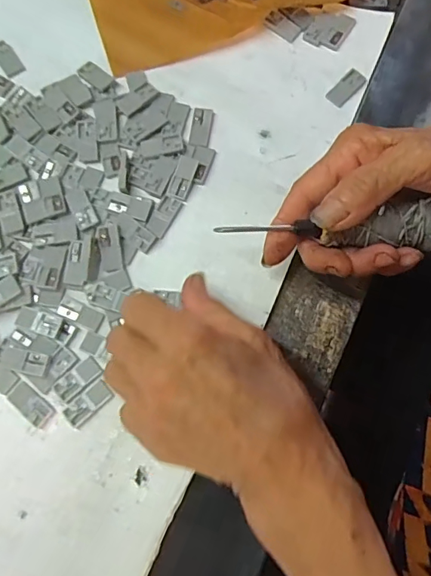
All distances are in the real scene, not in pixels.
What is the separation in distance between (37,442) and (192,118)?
0.744ft

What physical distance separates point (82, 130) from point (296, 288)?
18.1cm

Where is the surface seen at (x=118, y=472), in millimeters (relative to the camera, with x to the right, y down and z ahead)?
(-54, 104, 279)

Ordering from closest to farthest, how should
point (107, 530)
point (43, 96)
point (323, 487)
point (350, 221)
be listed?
point (323, 487)
point (350, 221)
point (107, 530)
point (43, 96)

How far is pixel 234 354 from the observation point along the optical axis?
0.207 metres

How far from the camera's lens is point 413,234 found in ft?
0.775

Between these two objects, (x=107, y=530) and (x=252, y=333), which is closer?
(x=252, y=333)

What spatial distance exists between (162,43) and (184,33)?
18 mm

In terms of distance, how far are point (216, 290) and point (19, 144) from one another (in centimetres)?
17.0

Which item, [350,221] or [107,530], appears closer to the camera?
[350,221]

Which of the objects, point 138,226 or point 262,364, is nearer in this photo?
point 262,364

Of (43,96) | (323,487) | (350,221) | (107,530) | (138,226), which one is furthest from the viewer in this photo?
(43,96)

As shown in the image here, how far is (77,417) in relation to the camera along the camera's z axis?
284 millimetres

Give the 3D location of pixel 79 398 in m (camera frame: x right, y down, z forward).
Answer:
(-0.079, 0.064, 0.287)

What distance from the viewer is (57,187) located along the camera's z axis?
0.316 metres

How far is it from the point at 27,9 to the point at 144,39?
9.7 centimetres

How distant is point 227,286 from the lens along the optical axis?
29.2 centimetres

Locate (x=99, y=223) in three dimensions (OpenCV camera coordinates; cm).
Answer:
(-7.4, -4.2, 30.5)

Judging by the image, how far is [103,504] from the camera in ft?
0.902

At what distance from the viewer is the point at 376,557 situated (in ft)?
0.633

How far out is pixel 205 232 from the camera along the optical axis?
30.0cm

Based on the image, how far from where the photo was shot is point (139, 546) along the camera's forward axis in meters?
0.263

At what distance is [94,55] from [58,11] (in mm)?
53
